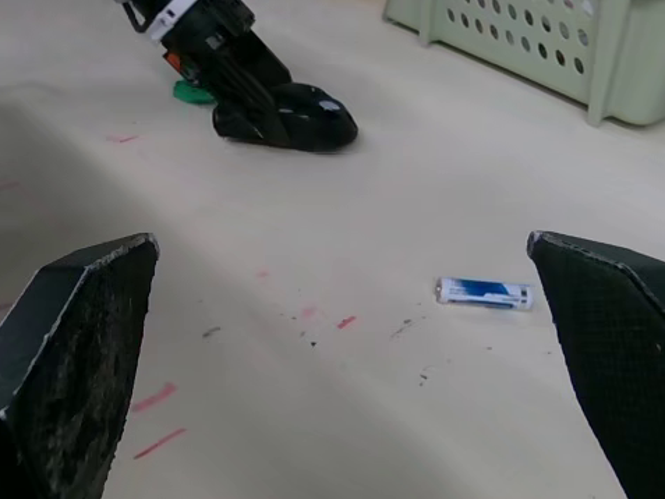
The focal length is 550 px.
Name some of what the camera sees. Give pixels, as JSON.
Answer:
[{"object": "small green disc", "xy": [191, 95]}]

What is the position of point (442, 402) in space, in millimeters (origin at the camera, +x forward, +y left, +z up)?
(243, -46, -65)

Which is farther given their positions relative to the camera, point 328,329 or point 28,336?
point 328,329

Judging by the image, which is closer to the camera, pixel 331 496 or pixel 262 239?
pixel 331 496

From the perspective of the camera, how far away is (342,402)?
0.778 ft

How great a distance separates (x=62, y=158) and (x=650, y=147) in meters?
0.44

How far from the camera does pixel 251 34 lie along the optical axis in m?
0.38

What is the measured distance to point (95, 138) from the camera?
15.00 inches

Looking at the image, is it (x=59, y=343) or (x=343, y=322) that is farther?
(x=343, y=322)

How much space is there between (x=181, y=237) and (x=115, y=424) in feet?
0.78

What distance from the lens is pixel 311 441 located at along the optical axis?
0.22m

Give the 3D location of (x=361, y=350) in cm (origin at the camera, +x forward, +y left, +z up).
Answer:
(26.0, -1.3, -4.7)

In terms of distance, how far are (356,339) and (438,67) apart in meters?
0.35

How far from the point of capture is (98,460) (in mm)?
72

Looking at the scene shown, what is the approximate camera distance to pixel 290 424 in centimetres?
22.7

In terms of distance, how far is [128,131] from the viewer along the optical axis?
392 millimetres

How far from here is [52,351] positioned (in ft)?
0.20

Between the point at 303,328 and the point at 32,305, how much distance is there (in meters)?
0.21
